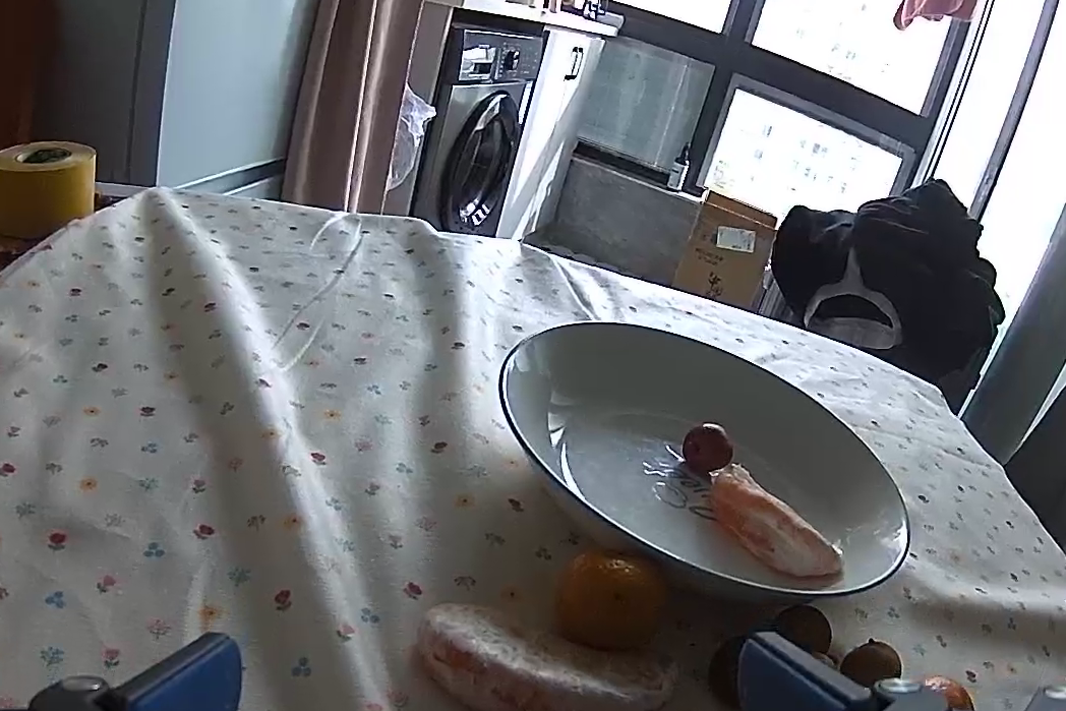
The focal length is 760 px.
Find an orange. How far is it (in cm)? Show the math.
Position in the image: (612, 599)
Endpoints: (557, 592), (664, 610)
Size in pixels = sqrt((664 - 557)^2 + (610 - 592)^2) = 109 px
Actual size ≈ 3.7 cm
Depth = focal length * actual size / size in pixels = 760 * 3.7 / 109 = 25.8 cm
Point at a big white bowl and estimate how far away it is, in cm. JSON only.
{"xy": [601, 402], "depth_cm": 38.3}
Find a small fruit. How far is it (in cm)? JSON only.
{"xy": [708, 448], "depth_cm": 35.8}
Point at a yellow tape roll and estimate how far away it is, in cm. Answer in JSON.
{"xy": [42, 186], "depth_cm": 41.1}
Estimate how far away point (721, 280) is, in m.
2.41
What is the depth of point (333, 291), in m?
0.45
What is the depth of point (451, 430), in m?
0.35
